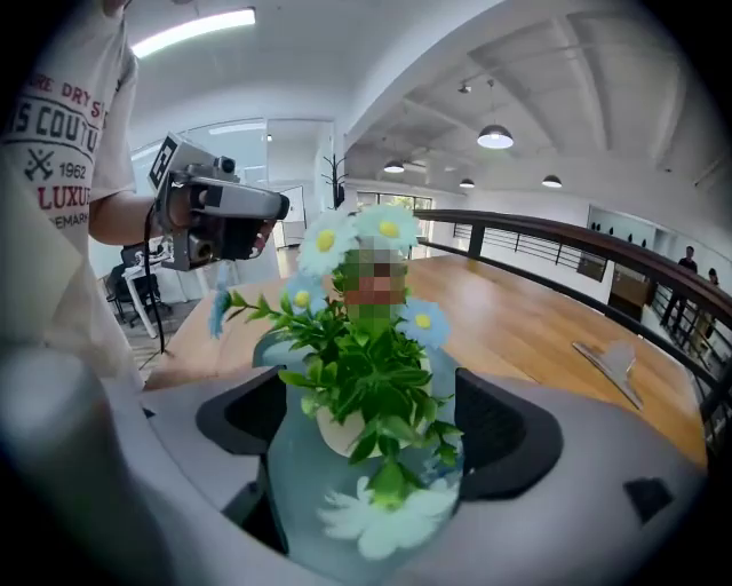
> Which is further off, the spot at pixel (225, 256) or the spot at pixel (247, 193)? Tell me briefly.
That's the spot at pixel (225, 256).
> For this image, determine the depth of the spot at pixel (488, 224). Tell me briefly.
Around 68.4 cm.
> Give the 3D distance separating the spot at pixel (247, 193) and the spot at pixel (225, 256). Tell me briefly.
It's about 9.6 cm.
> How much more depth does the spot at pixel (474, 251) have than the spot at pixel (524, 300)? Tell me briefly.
It's 44.3 cm deeper.
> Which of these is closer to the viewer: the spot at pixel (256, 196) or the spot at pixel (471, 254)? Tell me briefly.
The nearer one is the spot at pixel (256, 196).
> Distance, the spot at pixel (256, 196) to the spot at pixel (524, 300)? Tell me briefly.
Best guess: 56.5 cm.
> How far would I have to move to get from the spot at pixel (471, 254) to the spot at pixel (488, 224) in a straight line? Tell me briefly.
roughly 18.1 cm
